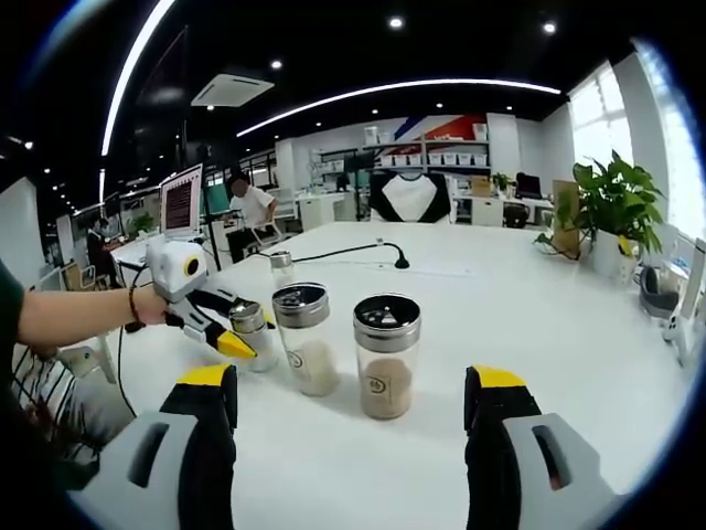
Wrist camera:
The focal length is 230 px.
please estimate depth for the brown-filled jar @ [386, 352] Roughly 16.1 centimeters.
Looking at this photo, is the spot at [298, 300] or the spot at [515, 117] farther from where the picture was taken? The spot at [515, 117], I'd say.
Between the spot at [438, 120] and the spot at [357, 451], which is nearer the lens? Should be the spot at [357, 451].
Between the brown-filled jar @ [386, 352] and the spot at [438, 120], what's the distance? Best guess: 552.1 centimeters.
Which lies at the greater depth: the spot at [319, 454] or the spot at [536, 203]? The spot at [536, 203] is further.
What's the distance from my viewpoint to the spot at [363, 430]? The camera is 18.5 centimeters from the spot at [363, 430].
